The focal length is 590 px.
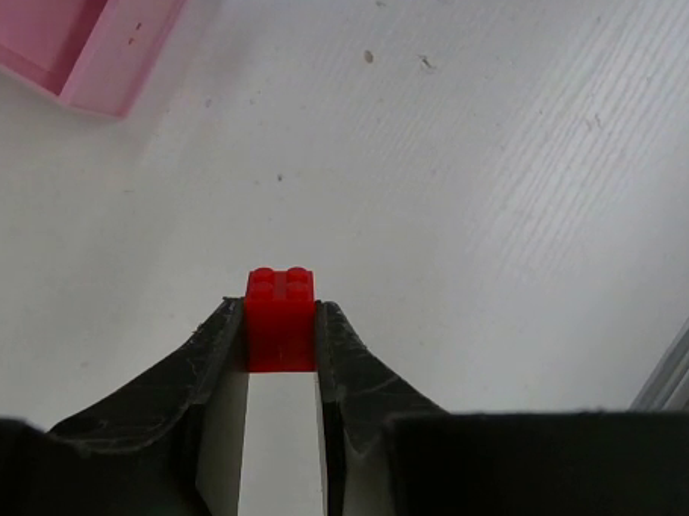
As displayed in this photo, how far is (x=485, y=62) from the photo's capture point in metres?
0.284

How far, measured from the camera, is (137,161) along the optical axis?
0.276 meters

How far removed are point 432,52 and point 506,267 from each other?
0.110 m

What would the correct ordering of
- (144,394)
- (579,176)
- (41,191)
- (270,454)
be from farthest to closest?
1. (579,176)
2. (41,191)
3. (270,454)
4. (144,394)

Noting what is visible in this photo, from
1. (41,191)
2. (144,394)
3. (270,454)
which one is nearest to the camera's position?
(144,394)

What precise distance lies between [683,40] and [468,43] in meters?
0.104

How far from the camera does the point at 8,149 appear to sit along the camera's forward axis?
270 millimetres

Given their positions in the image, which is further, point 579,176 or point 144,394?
point 579,176

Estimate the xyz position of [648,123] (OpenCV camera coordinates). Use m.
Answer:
(0.147, -0.065, 0.295)

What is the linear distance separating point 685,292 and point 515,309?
8.7cm

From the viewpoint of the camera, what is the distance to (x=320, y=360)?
0.100 metres

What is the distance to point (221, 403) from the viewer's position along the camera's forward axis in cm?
8.2

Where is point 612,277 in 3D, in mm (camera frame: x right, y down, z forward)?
(134, 10, 306)

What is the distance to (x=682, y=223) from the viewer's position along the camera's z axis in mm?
305

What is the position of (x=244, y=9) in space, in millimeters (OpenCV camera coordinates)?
(-46, -115, 270)

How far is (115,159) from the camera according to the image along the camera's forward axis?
275 mm

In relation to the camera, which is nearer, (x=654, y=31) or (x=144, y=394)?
(x=144, y=394)

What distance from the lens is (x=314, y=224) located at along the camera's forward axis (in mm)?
288

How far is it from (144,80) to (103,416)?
0.751 feet

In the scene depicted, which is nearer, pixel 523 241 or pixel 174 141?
pixel 174 141

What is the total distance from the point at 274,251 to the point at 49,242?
11.0 cm

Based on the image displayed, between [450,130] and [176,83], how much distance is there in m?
0.132

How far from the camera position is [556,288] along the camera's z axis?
304 millimetres
